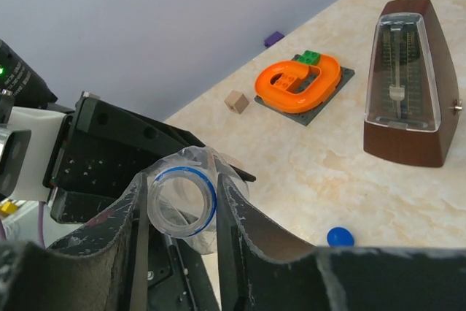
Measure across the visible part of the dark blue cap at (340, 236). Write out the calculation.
True size: about 3.0 cm
Endpoints: (327, 236), (353, 236)
Size in the image = 353 - 327 = 26 px
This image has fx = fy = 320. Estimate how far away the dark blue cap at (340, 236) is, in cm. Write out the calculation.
Depth = focal length * true size / size in the image = 320 * 3.0 / 26 = 36.9 cm
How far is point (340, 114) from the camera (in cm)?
50.2
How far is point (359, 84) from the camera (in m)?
0.518
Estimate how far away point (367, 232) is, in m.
0.384
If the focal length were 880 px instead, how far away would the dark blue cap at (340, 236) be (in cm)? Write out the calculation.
Depth = focal length * true size / size in the image = 880 * 3.0 / 26 = 101.5 cm
